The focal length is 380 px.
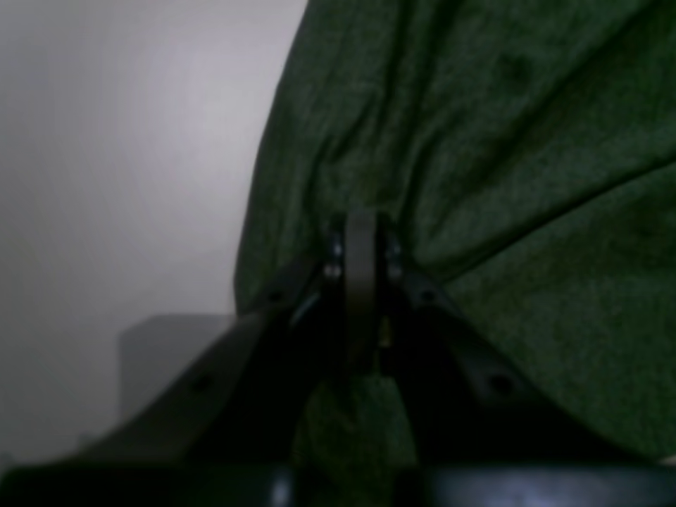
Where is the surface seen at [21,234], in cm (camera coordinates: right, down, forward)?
(-11.6, -0.7, 14.6)

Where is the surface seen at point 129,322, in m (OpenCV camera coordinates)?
(-0.077, 0.025, 0.145)

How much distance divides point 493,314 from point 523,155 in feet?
0.208

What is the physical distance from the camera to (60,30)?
0.139 meters

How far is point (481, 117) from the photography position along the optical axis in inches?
5.57

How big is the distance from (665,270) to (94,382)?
230 mm

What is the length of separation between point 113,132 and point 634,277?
0.686ft

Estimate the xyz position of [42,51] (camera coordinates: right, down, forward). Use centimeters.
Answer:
(-10.5, -7.2, 14.0)

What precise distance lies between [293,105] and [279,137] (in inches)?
0.48

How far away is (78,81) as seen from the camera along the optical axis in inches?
5.53

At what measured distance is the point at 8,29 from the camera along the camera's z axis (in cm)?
14.0

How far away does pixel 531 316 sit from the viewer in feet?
0.496

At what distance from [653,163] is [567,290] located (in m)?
0.059

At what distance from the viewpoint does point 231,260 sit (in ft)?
0.465

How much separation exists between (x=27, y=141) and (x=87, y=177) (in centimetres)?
2.5

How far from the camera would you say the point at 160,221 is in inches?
5.60

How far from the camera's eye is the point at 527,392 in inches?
2.38

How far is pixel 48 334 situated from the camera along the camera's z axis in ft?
0.483
